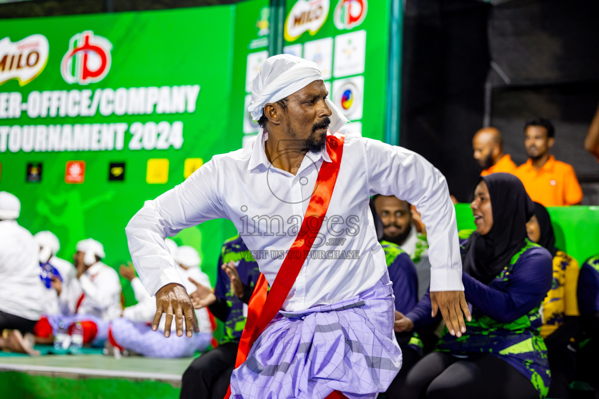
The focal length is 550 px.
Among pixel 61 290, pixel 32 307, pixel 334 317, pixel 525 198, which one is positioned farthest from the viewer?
pixel 61 290

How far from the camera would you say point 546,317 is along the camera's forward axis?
2.90m

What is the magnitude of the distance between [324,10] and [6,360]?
361 cm

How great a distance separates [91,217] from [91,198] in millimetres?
209

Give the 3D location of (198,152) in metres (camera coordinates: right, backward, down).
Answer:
(-1.04, -5.67, -0.49)

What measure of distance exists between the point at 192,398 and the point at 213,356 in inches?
8.1

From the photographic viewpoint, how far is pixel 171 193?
65.4 inches

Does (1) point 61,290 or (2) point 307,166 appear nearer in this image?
(2) point 307,166

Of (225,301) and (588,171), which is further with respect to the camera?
(588,171)

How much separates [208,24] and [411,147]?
255cm

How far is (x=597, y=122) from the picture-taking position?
6.02 feet

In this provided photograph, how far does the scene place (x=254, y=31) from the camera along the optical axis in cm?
534

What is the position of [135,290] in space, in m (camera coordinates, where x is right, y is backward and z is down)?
(-1.48, -4.95, 0.82)

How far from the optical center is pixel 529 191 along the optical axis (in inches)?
173

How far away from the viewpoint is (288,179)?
1.62 metres

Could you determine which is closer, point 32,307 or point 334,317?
point 334,317

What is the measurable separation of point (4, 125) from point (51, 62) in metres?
0.93

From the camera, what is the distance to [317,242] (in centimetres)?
156

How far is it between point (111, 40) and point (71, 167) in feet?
4.80

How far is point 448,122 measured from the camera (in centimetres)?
528

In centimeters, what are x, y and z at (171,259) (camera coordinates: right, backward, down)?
(-37, -157, 17)

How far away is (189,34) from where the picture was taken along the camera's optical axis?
5797 millimetres

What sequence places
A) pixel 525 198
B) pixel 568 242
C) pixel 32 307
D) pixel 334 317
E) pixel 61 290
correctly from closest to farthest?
pixel 334 317 < pixel 525 198 < pixel 568 242 < pixel 32 307 < pixel 61 290
